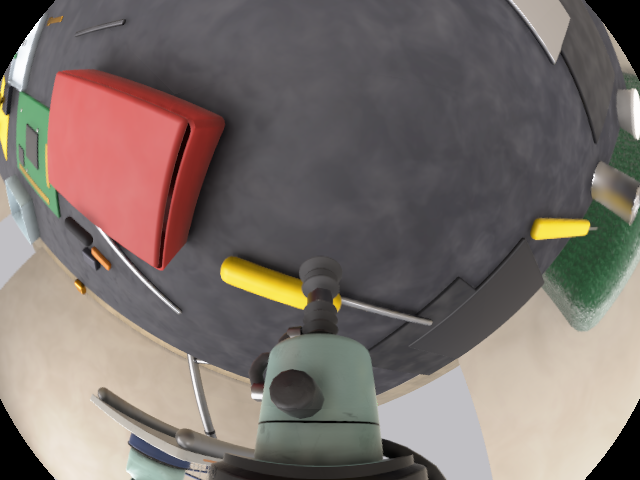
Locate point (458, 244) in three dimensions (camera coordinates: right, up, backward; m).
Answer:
(0.151, -0.005, -0.201)

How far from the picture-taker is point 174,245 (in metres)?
0.165

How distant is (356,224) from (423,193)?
0.068 metres

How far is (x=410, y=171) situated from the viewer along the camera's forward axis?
6.45 inches

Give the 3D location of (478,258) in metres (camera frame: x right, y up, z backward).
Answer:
(0.192, -0.022, -0.211)

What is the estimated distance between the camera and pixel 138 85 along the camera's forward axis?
0.102 meters

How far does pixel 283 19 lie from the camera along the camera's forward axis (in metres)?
0.099

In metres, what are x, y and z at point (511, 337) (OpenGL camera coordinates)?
(1.141, -0.581, -0.825)

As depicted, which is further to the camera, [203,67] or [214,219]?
[214,219]

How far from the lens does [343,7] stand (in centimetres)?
9.3

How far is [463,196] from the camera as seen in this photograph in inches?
6.80

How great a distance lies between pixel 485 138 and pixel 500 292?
0.750 ft

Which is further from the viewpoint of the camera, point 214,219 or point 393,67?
point 214,219

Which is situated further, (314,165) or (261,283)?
(261,283)

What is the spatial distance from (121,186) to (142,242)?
0.050 m

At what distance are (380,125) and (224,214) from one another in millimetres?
156

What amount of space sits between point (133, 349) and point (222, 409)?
1.235m

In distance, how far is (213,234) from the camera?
0.198m

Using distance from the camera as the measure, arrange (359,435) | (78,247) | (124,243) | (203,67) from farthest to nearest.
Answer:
1. (78,247)
2. (124,243)
3. (203,67)
4. (359,435)

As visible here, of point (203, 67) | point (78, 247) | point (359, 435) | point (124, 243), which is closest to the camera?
point (359, 435)

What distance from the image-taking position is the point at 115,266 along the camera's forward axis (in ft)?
0.751

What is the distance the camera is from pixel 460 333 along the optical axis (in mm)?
284

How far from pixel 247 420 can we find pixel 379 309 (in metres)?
2.673
